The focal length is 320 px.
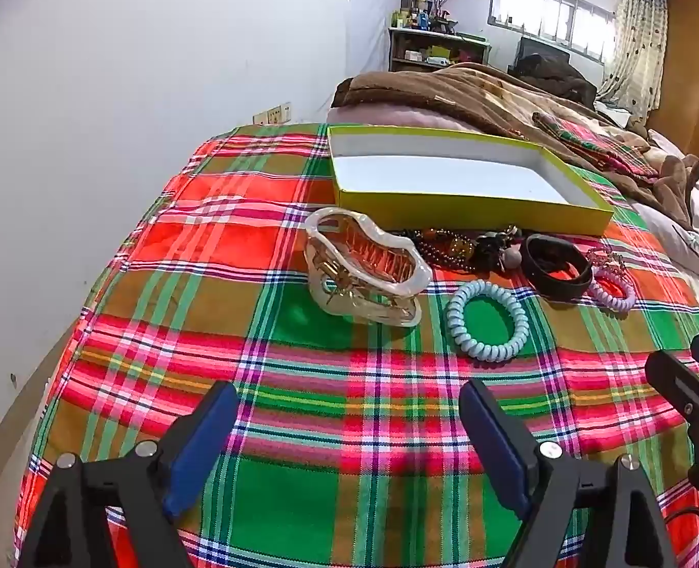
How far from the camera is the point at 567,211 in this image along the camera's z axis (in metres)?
0.225

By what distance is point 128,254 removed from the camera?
0.690 feet

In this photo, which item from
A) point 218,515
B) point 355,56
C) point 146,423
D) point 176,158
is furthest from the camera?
point 355,56

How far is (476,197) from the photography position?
210 mm

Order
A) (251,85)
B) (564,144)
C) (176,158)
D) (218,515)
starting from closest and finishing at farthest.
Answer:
(218,515)
(564,144)
(176,158)
(251,85)

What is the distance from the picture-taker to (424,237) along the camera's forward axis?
21.5 centimetres

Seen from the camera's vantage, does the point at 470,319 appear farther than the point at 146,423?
Yes

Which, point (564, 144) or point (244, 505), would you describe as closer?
point (244, 505)

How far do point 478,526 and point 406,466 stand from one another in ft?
0.148

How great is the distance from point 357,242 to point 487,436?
146 millimetres

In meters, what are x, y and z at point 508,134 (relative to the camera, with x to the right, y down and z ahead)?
(0.298, -0.284, 0.492)

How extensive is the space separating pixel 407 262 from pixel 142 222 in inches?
9.43

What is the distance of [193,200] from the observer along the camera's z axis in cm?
25.6

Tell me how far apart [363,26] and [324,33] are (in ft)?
1.545

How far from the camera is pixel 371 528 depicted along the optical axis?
0.324 ft

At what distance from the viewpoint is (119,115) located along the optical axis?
1.935 ft

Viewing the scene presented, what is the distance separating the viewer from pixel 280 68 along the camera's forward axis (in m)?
1.084

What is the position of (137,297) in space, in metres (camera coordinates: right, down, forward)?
(-0.143, 0.007, 0.178)

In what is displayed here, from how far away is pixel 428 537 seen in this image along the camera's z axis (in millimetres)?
96

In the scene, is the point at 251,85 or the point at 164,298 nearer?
the point at 164,298

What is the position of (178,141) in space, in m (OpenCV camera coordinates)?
(-0.540, -0.460, 0.825)

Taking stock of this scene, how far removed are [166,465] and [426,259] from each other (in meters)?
0.190

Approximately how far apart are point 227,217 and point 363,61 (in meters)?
1.965
